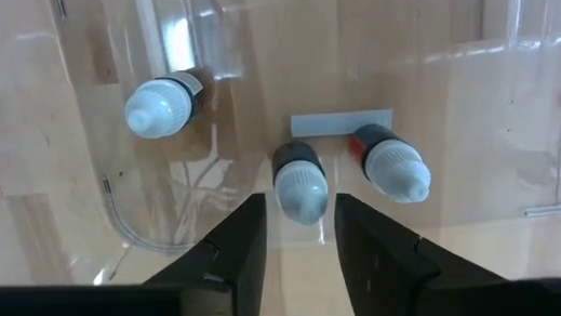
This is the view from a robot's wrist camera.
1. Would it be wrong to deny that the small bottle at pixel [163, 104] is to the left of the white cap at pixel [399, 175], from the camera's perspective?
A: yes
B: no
A
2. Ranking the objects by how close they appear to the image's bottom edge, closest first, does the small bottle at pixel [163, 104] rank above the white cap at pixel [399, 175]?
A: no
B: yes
A
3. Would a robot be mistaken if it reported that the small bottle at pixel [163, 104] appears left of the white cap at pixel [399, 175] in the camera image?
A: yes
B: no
B
